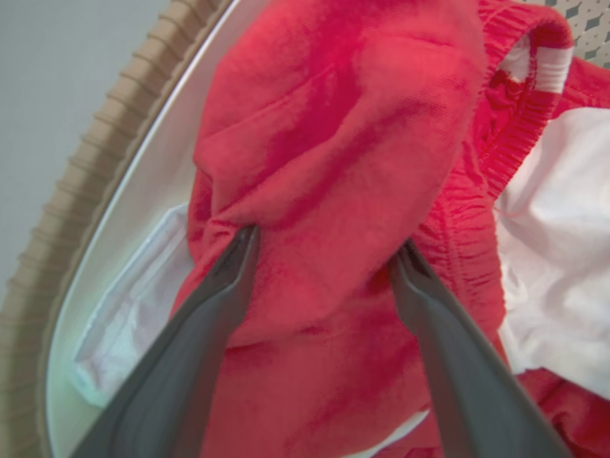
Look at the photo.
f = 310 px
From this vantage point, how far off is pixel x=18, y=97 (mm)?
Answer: It's 235 mm away.
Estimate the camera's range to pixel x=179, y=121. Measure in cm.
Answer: Approximately 9.9 cm.
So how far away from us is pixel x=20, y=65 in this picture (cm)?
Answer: Close to 24.0 cm.
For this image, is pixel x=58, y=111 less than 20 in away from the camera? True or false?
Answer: true
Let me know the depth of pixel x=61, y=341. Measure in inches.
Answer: Looks like 3.3 in.
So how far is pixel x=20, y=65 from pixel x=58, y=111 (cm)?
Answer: It's about 5.9 cm.
